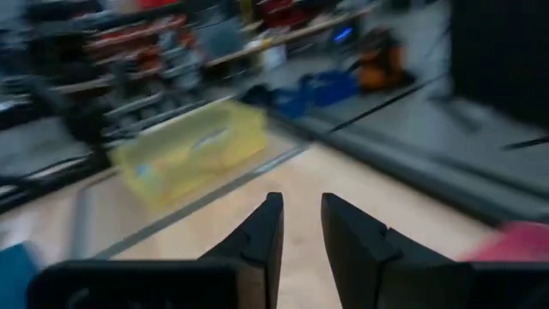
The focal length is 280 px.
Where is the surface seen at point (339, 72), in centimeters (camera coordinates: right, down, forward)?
(71.3, -93.1, 310.7)

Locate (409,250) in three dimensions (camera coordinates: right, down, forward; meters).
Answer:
(0.030, 0.021, 0.062)

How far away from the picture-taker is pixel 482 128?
1876mm

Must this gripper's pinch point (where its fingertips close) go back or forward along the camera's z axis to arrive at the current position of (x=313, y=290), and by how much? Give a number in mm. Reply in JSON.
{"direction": "forward", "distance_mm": 157}

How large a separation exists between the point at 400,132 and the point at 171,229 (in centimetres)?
204.0

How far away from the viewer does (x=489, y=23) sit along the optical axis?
177.4 centimetres

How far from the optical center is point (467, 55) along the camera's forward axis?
2.02 meters

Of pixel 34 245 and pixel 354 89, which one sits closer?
pixel 34 245

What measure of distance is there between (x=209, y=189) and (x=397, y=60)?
2.62m

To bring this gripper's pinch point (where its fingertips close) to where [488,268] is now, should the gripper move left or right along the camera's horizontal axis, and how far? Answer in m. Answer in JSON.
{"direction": "right", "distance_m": 0.016}

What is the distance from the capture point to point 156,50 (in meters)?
2.13

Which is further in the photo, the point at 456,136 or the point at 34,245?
the point at 456,136

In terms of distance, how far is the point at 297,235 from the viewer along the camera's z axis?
0.33 metres

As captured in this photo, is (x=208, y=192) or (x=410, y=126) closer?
(x=208, y=192)

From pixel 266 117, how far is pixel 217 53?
6.192ft

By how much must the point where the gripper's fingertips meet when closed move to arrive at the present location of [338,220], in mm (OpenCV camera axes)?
(9, 1, -25)

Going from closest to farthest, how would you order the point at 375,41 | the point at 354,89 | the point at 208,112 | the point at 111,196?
1. the point at 111,196
2. the point at 208,112
3. the point at 375,41
4. the point at 354,89

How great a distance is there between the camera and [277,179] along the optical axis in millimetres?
439

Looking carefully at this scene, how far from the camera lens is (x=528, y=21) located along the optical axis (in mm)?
1548

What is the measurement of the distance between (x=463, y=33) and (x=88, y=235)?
2480 millimetres

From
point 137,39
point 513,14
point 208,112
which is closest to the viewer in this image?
point 208,112

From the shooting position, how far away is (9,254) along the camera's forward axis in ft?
1.08

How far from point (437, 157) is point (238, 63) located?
178.9 cm

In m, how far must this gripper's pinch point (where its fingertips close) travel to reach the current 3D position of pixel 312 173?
0.32

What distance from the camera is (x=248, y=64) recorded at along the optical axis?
3.47 meters

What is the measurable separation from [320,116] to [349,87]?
471mm

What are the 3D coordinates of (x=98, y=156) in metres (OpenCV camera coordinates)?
(-0.405, 0.002, 0.629)
